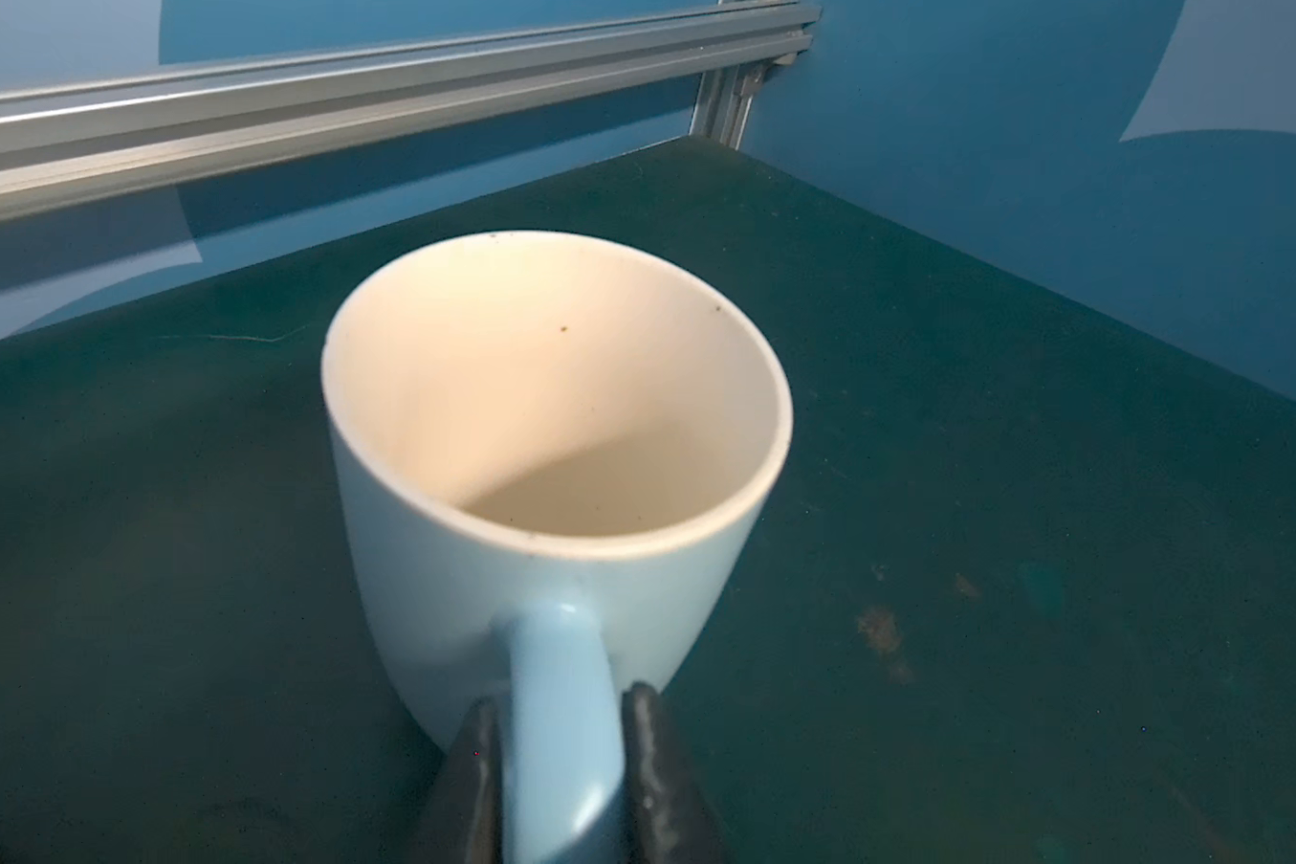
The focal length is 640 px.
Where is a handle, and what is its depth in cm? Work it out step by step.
Pixel: (561, 765)
Endpoints: (506, 733), (621, 733)
Size in the image = 621 - 506 = 115 px
True size ≈ 1.4 cm
Depth = focal length · true size / size in the image = 640 · 1.4 / 115 = 7.8 cm
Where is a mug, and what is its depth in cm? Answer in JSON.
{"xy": [561, 411], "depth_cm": 15.1}
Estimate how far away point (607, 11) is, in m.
0.41
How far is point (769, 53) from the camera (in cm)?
46.3
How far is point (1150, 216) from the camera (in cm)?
38.2
